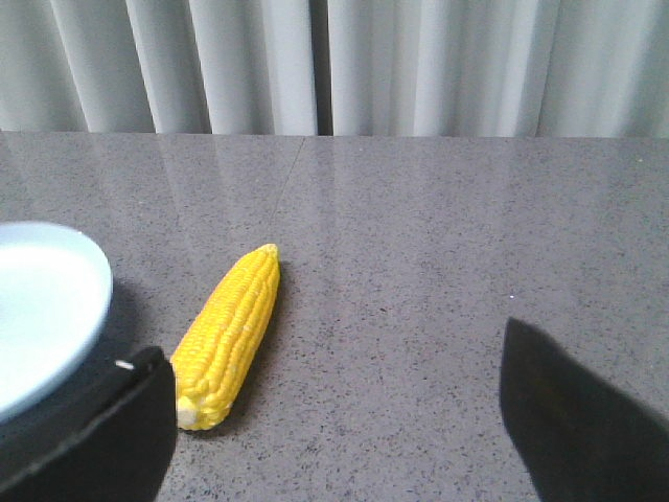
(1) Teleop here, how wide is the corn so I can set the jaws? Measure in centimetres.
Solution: Close to 4.5 centimeters.
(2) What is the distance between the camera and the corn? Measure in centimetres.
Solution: It's about 31.7 centimeters away.
